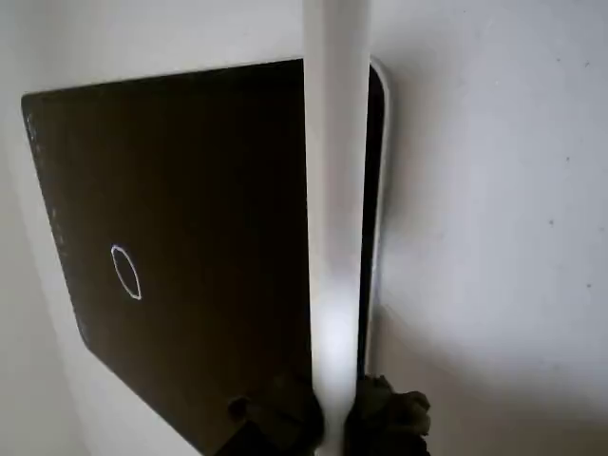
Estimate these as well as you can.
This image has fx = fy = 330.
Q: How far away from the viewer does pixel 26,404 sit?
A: 15.8 inches
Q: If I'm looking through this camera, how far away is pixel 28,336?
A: 15.1 inches
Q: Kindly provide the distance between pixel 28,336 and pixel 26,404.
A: 3.6 inches
